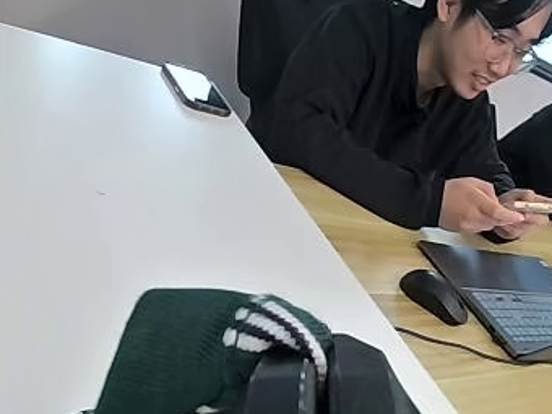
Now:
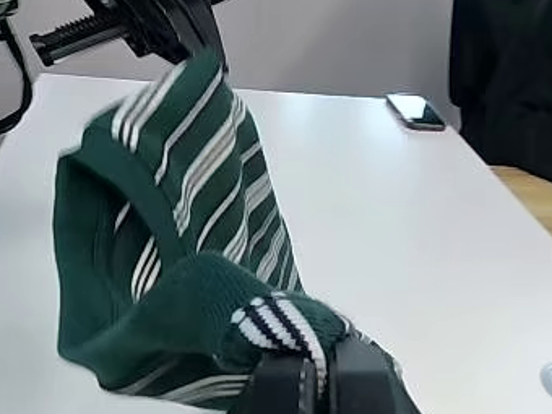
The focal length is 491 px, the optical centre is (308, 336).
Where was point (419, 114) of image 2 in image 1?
[204, 95]
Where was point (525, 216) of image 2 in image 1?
[308, 222]
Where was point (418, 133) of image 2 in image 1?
[199, 115]
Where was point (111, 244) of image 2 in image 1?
out of view
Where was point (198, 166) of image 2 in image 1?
out of view
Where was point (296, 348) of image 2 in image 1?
on the gripper
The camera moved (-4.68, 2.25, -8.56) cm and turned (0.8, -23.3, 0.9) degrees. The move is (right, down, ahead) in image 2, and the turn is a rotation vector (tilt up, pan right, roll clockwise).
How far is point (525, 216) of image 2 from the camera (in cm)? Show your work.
In image 1: (308, 222)
Lens distortion: small
Corrected for the turn = (308, 222) rotated by (-0.8, 23.3, -0.9) degrees = (517, 218)
Parallax in x = 517 - 525 = -8 px, too small to triangulate
Estimated depth ≈ 72.2 cm
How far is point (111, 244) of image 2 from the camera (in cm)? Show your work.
In image 1: out of view, so can't triangulate
Estimated depth ≈ 15.9 cm
